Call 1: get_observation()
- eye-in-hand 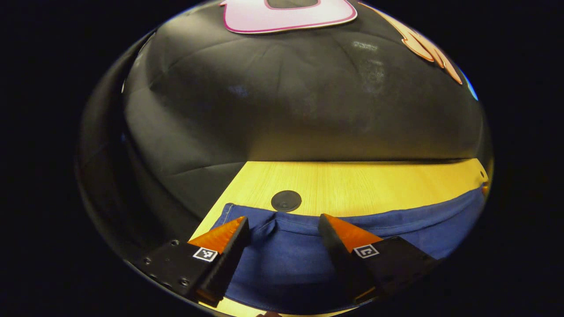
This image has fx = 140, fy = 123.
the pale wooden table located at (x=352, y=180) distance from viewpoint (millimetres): 240
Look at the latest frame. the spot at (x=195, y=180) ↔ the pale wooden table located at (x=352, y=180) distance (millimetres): 398
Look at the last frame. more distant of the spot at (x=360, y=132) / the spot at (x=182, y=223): spot at (x=182, y=223)
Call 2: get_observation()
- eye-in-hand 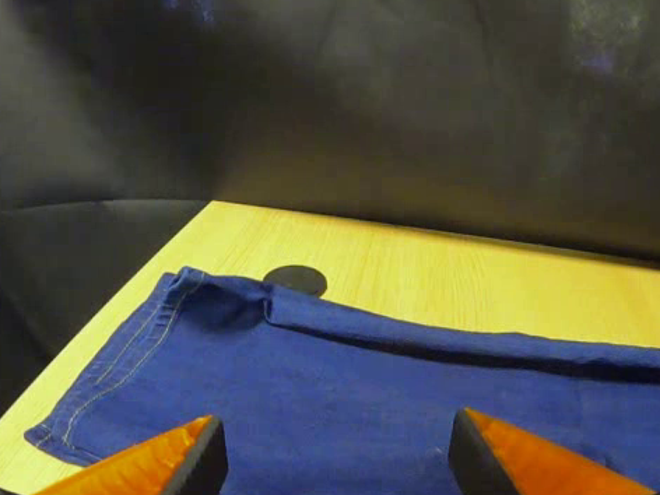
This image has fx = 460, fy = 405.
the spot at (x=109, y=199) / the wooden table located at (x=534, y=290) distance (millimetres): 444
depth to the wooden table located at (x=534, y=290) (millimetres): 361
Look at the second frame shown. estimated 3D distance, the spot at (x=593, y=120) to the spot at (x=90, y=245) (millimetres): 546
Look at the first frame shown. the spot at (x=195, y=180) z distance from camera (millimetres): 350
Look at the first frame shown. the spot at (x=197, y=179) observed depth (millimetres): 350
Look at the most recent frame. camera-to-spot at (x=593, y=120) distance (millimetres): 336
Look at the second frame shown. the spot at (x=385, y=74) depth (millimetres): 352
